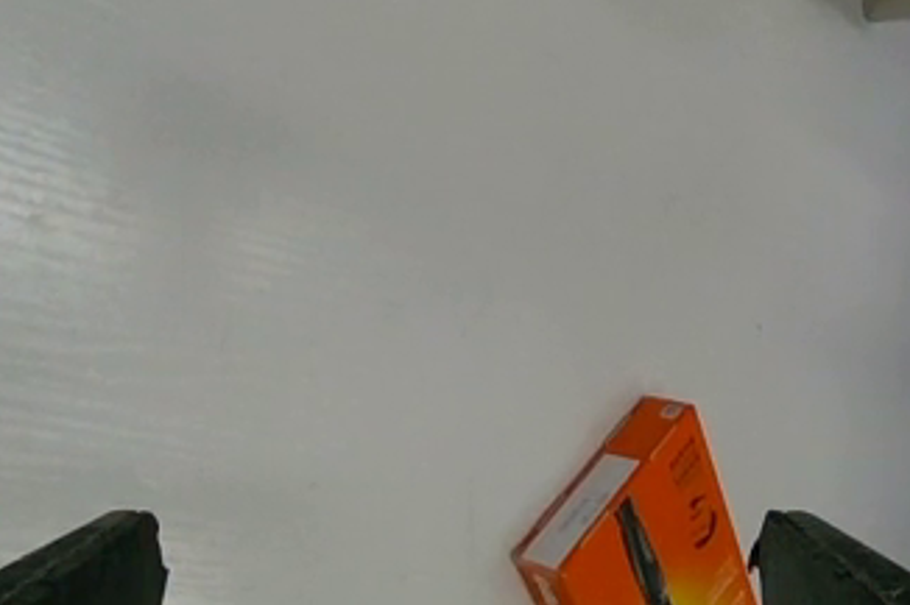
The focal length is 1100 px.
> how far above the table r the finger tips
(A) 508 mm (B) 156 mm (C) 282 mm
B
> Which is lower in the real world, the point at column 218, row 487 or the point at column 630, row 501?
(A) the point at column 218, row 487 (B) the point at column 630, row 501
A
